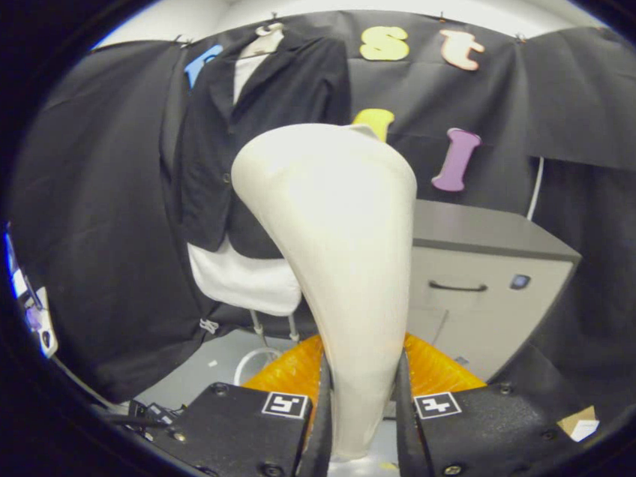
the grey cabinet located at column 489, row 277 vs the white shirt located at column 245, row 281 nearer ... grey cabinet
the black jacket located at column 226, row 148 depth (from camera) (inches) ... 17
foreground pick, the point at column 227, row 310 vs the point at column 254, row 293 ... point at column 254, row 293
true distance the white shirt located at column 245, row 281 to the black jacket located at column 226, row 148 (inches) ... 13
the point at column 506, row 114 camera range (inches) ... 25
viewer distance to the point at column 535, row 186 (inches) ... 26
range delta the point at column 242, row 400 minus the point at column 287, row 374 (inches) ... -1
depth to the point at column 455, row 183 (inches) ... 32
